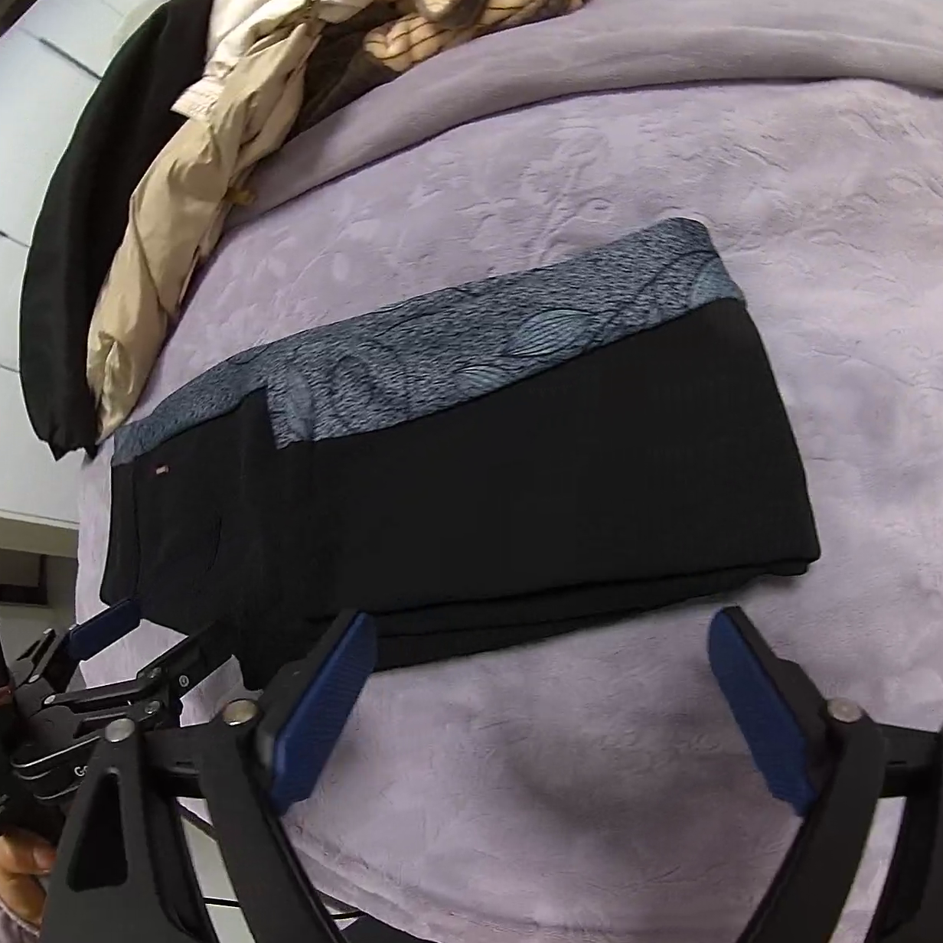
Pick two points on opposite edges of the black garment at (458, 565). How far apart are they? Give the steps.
True span ≈ 10.5 cm
Edge pixels: (429, 415), (476, 651)
Span in pixels = √((476 - 429)² + (651 - 415)²) = 241 px
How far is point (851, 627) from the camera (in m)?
0.158
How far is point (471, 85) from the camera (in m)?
0.254
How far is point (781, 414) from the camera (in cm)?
16.1
